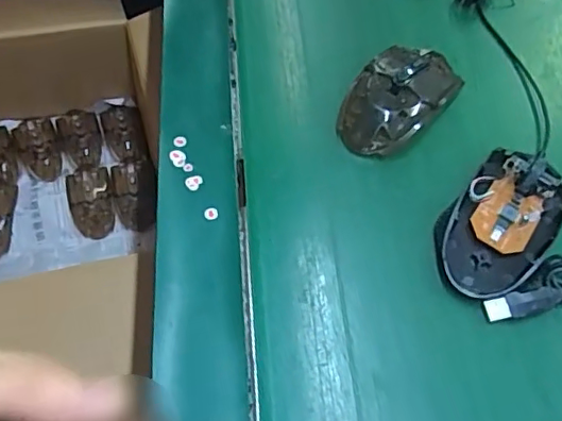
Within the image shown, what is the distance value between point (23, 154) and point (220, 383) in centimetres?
67.0

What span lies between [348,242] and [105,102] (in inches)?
26.28

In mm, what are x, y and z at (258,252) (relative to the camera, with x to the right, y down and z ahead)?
(-14, 26, 360)

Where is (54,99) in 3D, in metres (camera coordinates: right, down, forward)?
(-0.341, -0.167, 0.893)

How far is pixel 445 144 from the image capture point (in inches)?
16.15

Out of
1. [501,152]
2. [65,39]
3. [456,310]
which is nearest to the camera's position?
[456,310]

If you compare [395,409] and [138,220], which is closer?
[395,409]

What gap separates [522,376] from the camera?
32.0 centimetres

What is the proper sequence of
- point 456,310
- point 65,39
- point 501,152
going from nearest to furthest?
point 456,310
point 501,152
point 65,39

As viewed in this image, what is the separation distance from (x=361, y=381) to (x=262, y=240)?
10.3 cm

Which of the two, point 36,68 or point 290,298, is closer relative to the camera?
point 290,298

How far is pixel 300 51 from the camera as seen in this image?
0.452 metres

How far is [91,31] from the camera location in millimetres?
814

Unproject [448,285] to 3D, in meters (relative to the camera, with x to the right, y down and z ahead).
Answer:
(0.099, 0.044, 0.348)

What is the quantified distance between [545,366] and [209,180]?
22.6 centimetres

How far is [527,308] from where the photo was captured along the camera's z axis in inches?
13.18

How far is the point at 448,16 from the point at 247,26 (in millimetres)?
167

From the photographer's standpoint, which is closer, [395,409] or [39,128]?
[395,409]

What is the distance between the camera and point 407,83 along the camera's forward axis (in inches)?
15.59

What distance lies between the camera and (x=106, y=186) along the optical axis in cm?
84.6

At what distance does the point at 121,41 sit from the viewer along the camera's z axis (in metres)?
0.838

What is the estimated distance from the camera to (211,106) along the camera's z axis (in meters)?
0.407

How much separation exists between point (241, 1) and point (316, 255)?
0.238 meters
